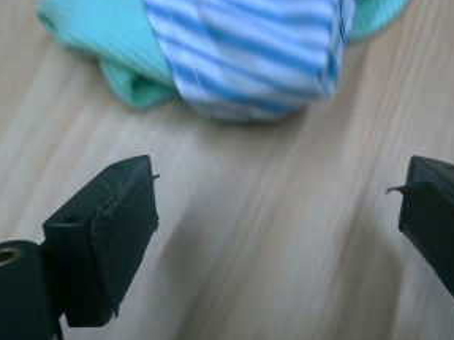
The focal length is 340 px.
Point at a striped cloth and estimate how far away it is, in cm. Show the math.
Position in the image: (253, 43)
Edge pixels: (165, 56), (342, 56)
Size in the image = 342 - 165 = 177 px
Real size ≈ 5.8 cm
Distance from the camera = focal length · real size / size in the image = 340 · 5.8 / 177 = 11.1 cm
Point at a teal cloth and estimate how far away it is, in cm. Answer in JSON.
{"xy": [95, 21], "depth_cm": 11.9}
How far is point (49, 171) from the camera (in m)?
0.12
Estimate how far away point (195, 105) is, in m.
0.11
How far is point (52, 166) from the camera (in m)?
0.12
